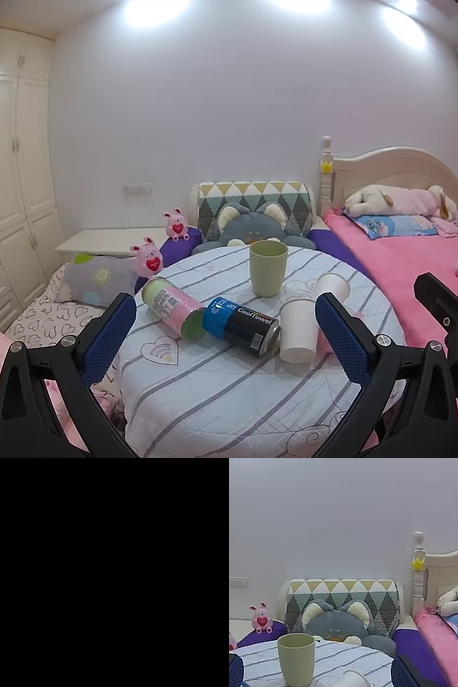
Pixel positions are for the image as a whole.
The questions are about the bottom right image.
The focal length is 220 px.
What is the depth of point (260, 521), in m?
1.43
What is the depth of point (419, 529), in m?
1.21
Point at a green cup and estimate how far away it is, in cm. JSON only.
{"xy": [296, 664], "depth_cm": 41.9}
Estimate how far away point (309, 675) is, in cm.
43.6
